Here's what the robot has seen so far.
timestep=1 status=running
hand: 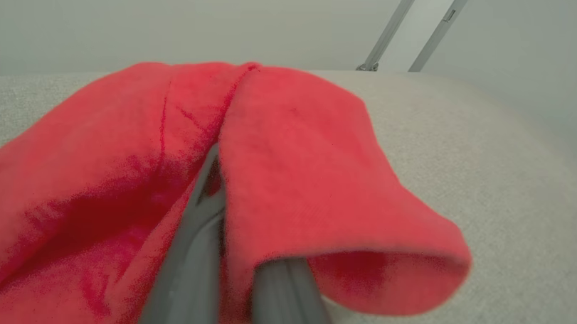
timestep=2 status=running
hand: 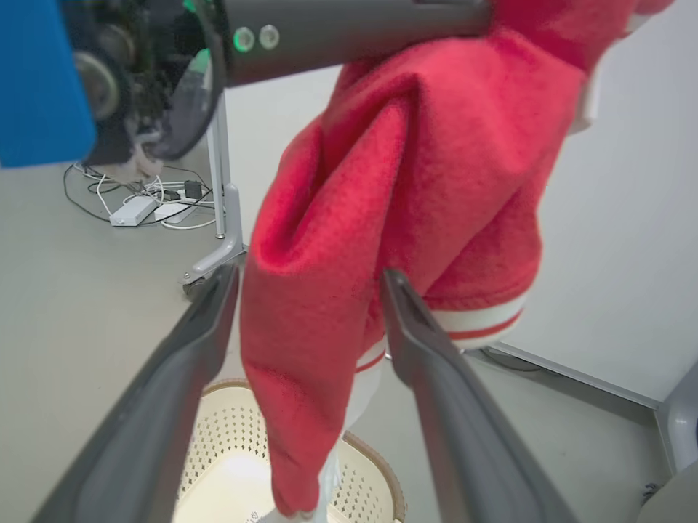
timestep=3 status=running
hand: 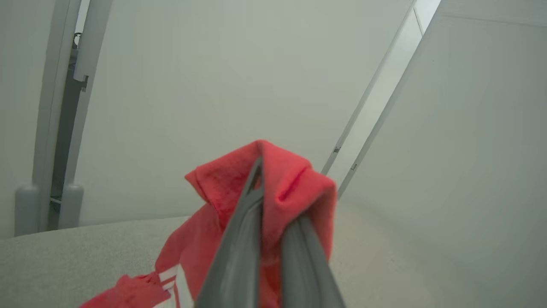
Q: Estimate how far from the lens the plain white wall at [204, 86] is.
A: 57.8 cm.
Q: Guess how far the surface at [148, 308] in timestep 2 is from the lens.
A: 81.3 cm.
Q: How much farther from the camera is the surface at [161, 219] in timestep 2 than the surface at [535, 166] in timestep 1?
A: 70.4 cm.
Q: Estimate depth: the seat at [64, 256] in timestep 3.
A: 23.8 cm.
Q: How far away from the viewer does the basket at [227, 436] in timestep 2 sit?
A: 52.1 cm.
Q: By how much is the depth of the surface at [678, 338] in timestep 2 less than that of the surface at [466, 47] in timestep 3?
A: 23.5 cm.
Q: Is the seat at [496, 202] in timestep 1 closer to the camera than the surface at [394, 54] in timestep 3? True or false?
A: True.
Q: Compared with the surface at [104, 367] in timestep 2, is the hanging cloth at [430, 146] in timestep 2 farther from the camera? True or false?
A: False.
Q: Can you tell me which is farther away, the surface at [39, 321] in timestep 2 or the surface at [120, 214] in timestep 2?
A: The surface at [120, 214] in timestep 2.
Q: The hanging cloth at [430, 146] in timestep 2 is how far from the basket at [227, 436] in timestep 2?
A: 56.2 cm.
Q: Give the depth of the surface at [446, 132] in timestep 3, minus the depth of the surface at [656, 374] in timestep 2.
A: 24.0 cm.
